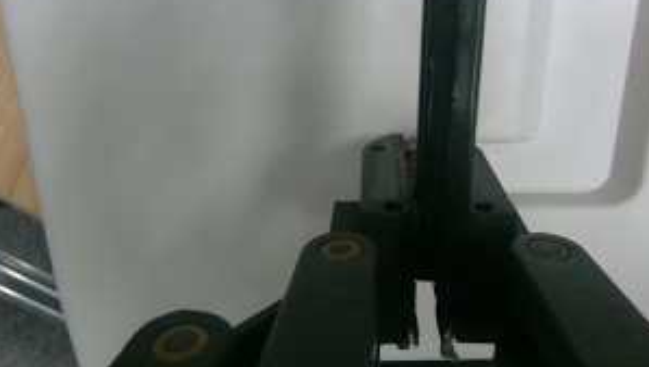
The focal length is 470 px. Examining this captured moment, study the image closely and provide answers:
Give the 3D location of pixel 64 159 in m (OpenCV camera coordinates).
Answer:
(-0.090, -0.009, 0.174)

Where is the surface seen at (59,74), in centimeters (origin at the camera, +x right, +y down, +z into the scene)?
(-8.6, -3.6, 16.1)

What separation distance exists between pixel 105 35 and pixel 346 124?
8.2 cm

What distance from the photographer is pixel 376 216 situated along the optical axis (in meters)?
0.09

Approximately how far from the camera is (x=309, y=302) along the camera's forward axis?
0.07 meters

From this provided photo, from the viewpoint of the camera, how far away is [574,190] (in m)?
0.17

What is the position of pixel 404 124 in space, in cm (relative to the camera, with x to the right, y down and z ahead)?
(2.8, -2.0, 16.1)

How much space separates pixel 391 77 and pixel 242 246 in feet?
0.28

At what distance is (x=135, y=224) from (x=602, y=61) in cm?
17.7

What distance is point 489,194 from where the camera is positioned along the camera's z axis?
86mm

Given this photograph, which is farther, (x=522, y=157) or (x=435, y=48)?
(x=522, y=157)

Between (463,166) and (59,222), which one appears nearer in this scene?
(463,166)

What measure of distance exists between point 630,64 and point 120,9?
0.557ft

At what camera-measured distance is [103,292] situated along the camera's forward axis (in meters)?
0.19

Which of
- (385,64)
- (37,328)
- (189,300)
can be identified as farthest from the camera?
(37,328)

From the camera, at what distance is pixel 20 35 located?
155mm

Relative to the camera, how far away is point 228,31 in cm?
15.3

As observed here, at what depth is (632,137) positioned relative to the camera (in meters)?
0.16

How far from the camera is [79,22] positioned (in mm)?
153

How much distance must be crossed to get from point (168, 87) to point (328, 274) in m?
0.12

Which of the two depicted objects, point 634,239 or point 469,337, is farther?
point 634,239

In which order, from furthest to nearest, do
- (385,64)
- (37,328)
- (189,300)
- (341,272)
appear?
(37,328) → (189,300) → (385,64) → (341,272)

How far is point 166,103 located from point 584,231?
0.16 m
